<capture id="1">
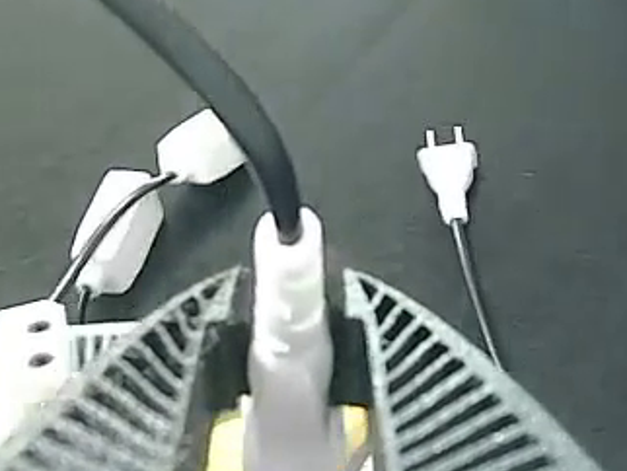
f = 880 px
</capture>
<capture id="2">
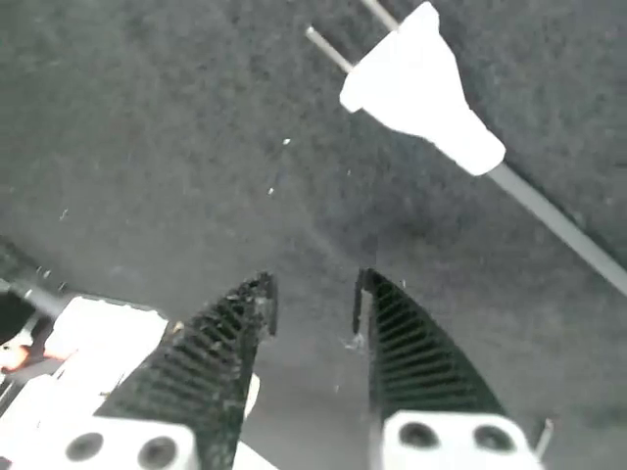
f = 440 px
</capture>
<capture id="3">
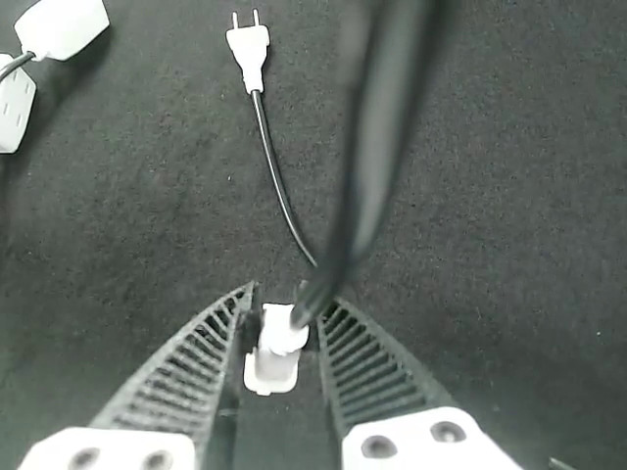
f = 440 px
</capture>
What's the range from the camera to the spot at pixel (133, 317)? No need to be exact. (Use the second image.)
0.22 m.
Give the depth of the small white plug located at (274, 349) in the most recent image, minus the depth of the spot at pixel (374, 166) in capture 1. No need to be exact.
-0.27 m.
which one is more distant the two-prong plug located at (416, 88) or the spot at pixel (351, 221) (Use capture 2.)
The spot at pixel (351, 221).
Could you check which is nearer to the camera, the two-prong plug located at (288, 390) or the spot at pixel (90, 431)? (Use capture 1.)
The spot at pixel (90, 431).
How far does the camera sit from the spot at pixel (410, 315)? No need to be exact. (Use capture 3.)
0.20 m.
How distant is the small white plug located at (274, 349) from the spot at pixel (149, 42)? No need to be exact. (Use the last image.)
0.23 m.
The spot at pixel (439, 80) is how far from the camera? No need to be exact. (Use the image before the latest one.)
0.10 m.
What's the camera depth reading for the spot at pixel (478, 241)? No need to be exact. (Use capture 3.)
0.21 m.
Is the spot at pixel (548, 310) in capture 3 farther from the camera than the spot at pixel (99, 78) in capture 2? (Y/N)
Y.
